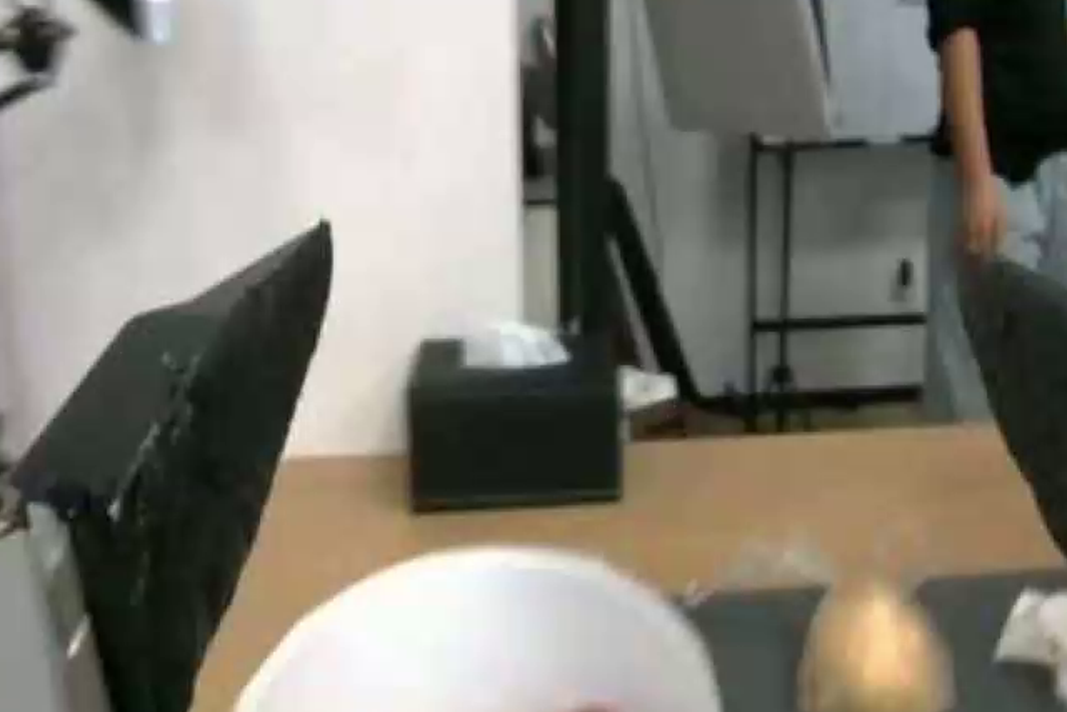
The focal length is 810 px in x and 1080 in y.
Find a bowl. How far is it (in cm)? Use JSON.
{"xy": [445, 672], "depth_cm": 49.0}
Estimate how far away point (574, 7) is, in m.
0.952
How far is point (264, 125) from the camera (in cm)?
82.4
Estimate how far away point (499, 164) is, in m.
0.841
